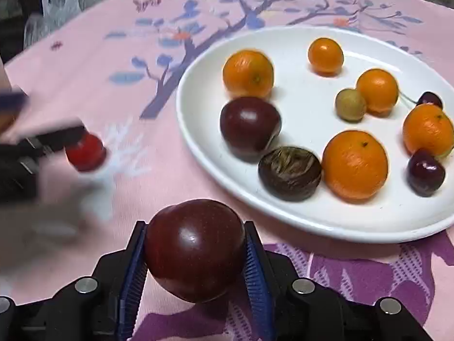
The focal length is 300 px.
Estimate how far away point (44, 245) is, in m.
0.182
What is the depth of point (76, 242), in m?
0.182
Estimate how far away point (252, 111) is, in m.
0.184
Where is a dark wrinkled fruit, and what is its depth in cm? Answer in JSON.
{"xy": [289, 170], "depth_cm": 16.5}
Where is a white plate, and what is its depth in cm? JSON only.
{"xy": [397, 214], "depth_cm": 15.3}
